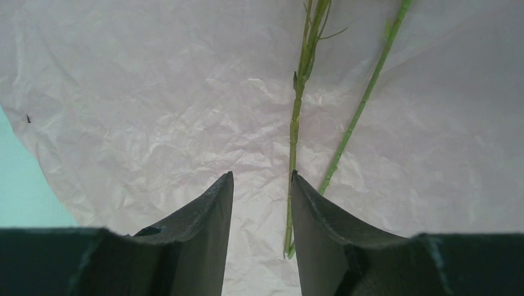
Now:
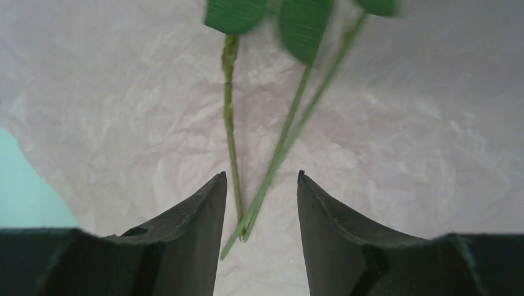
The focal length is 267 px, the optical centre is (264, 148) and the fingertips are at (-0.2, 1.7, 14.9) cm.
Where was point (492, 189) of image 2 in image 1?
[510, 192]
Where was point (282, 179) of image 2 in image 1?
[333, 192]
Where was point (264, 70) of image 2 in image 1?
[324, 94]
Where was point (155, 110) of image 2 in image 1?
[212, 128]
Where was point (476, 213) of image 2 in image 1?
[497, 214]
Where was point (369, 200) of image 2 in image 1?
[411, 208]
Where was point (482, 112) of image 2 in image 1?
[501, 127]
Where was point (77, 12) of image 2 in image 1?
[147, 35]
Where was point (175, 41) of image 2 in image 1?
[245, 65]
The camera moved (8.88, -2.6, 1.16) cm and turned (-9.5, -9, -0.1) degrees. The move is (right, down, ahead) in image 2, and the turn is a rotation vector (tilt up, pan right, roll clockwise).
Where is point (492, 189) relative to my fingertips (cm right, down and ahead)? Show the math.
Same point in image 1: (510, 192)
Lens distortion: small
With the camera's turn undone = (510, 192) rotated by (9.5, 9, 0.1) degrees = (596, 152)
Parallax in x = 596 - 492 = 104 px
Pixels from centre = 596 - 264 = 332 px
Depth = (focal length * move right - pixels from centre * move ahead) / parallax = (267 * 8.88 - 332 * 1.16) / 104 = (2370.96 - 385.12) / 104 = 1985.84 / 104 = 19.1 cm
Right of the camera ~ 16.6 cm
Down from the camera ~ 3.0 cm
From the fingertips = (right, down, depth) - fingertips = (16.6, 3.0, 19.1) - (-0.2, 1.7, 14.9) = (16.8, 1.3, 4.2) cm
Between the fingers? no
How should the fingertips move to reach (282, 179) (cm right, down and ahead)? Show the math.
Same point in image 1: (333, 192)
Lens distortion: small
With the camera's turn undone = (333, 192) rotated by (9.5, 9, 0.1) degrees = (379, 149)
Parallax in x = 379 - 282 = 97 px
Pixels from centre = 379 - 264 = 115 px
Depth = (focal length * move right - pixels from centre * move ahead) / parallax = (267 * 8.88 - 115 * 1.16) / 97 = (2370.96 - 133.4) / 97 = 2237.56 / 97 = 23.1 cm
Right of the camera = (x - centre x) * depth / focal length = (282 - 264) * 23.1 / 267 = 1.6 cm
Down from the camera = (y - centre y) * depth / focal length = (179 - 148) * 23.1 / 267 = 2.7 cm
From the fingertips = (right, down, depth) - fingertips = (1.6, 2.7, 23.1) - (-0.2, 1.7, 14.9) = (1.8, 1.0, 8.2) cm
Between the fingers? no
